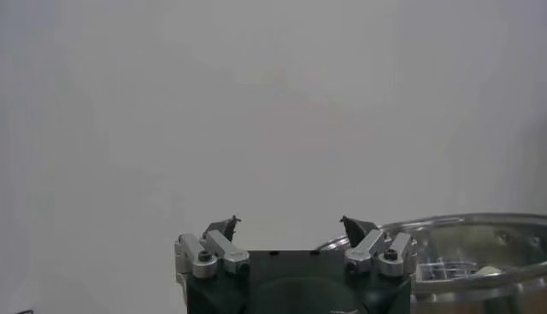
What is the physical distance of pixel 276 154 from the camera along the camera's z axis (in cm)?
67.9

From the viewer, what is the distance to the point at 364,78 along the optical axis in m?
0.720

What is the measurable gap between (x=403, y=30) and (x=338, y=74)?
0.731 feet

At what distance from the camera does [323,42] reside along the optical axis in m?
0.716

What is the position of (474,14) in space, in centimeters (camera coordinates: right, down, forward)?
(55.0, -39.5, 76.6)

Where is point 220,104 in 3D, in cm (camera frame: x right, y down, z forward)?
(-12.9, -12.8, 67.2)

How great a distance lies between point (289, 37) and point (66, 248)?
706 mm

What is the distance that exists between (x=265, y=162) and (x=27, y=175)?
51.8cm

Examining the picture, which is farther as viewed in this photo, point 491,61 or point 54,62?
point 491,61

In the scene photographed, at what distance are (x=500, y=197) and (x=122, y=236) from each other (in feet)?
3.064

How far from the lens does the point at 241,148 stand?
670mm

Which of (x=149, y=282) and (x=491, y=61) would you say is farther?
(x=491, y=61)

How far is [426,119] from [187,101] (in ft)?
1.975

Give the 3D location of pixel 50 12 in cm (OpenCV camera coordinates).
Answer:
(-50.5, -32.9, 62.8)

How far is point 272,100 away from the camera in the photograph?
2.260ft

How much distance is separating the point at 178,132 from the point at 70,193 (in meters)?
0.266

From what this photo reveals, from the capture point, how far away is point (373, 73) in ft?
2.372

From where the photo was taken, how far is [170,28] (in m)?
0.667

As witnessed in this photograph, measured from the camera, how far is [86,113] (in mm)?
628

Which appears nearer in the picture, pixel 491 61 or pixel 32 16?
pixel 32 16

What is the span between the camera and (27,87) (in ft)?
2.013
